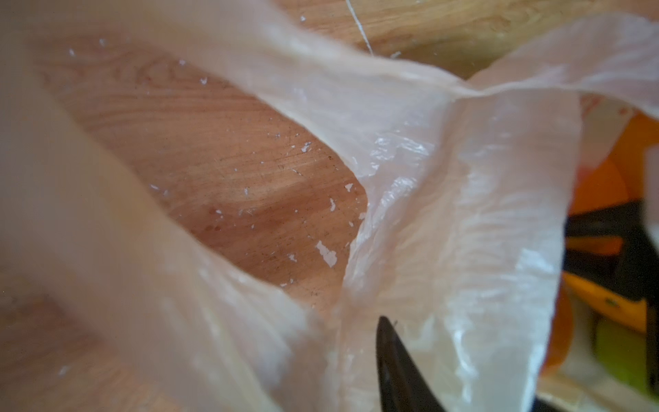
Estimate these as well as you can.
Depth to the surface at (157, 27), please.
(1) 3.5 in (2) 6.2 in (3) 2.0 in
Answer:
(2) 6.2 in
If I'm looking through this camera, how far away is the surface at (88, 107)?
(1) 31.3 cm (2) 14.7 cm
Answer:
(2) 14.7 cm
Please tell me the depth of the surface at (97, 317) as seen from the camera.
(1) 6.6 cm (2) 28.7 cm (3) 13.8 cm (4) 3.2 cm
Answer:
(3) 13.8 cm
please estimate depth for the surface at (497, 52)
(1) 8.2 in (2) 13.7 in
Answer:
(1) 8.2 in
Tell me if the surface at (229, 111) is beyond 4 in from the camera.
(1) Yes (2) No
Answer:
(1) Yes
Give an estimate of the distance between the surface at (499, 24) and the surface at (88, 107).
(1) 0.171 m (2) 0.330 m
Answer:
(2) 0.330 m
